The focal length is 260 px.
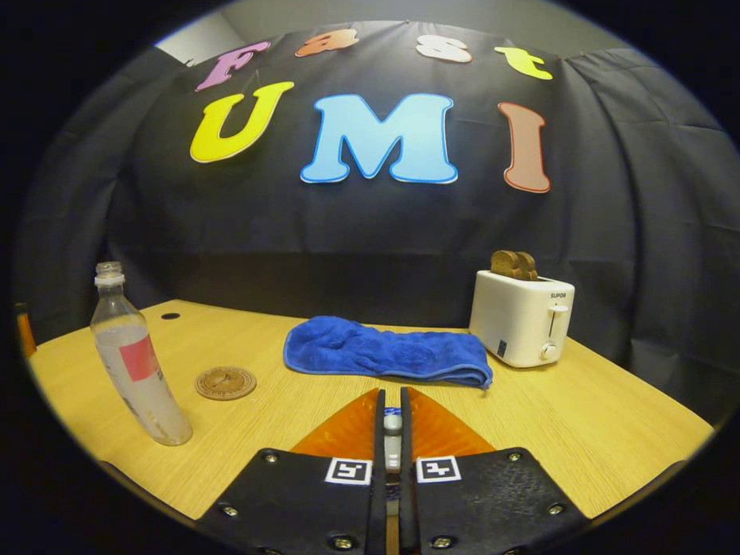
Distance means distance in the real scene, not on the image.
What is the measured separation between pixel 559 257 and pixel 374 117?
639mm

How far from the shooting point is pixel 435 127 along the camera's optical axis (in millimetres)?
508

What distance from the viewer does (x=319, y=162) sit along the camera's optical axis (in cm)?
54.0

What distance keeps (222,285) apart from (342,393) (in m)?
0.508

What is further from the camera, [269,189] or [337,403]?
[269,189]

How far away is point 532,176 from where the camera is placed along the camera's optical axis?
510 millimetres

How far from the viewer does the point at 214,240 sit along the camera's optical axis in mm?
587

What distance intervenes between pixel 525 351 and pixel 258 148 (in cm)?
78.9

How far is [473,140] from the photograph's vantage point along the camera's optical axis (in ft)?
1.664

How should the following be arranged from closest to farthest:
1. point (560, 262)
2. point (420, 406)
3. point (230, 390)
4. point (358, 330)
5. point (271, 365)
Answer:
point (420, 406)
point (230, 390)
point (271, 365)
point (358, 330)
point (560, 262)

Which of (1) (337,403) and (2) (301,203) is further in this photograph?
(2) (301,203)

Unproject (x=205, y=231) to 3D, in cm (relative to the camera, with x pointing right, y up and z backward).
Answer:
(-46.1, 14.5, -58.4)

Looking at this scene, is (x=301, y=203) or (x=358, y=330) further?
(x=301, y=203)

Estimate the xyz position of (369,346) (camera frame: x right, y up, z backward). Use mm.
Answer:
(-2, -131, -409)

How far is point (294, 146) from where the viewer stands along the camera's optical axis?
0.538m

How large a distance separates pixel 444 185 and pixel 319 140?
33.2 centimetres

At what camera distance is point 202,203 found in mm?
568

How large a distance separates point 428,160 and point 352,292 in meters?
0.396

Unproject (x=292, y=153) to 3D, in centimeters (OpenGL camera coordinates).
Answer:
(-20.1, 35.2, -54.1)

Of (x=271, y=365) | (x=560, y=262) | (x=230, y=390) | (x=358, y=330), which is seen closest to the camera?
(x=230, y=390)

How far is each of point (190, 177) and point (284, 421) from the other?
2.466 ft

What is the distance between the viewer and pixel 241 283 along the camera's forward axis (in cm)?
60.5

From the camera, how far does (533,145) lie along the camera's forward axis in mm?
493
